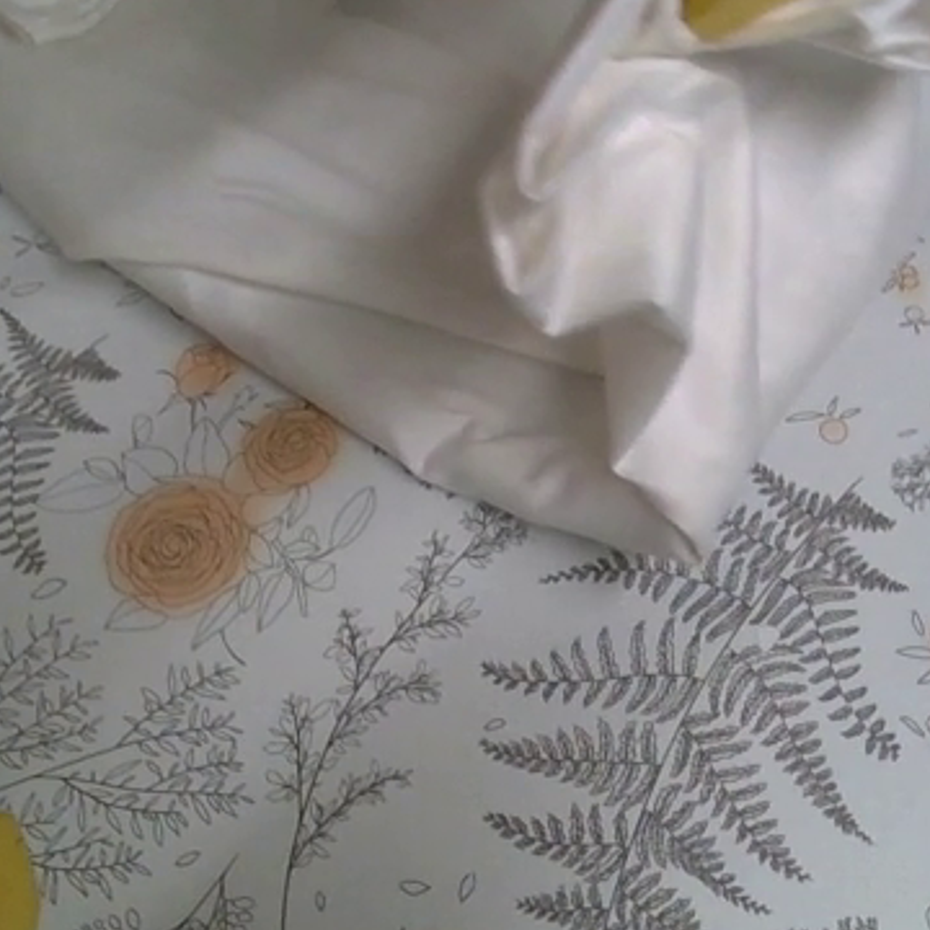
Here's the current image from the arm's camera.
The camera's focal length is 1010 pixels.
My fingers need to get to the cloth @ (x=551, y=238). Left or right, up or down, forward or back, by how much each?
Options: right: 1cm, up: 3cm and forward: 12cm | right: 1cm, down: 3cm and forward: 12cm
right: 1cm, up: 3cm and forward: 12cm
